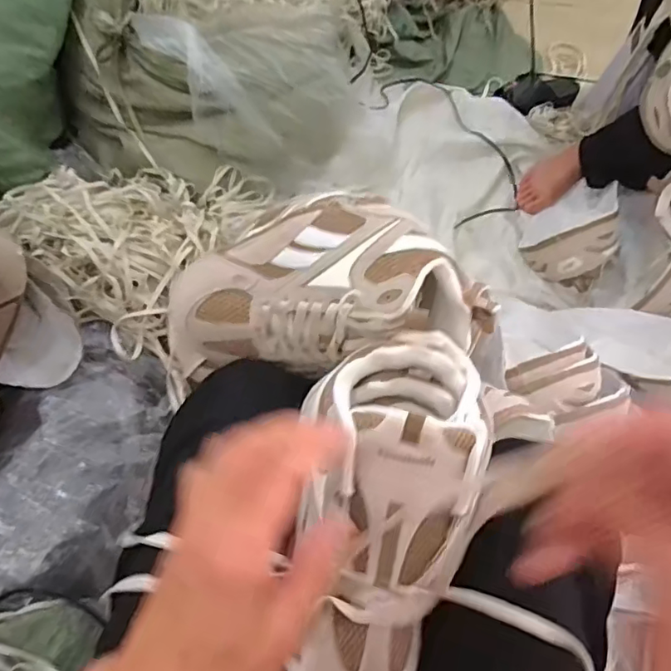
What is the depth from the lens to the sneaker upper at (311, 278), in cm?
45.1
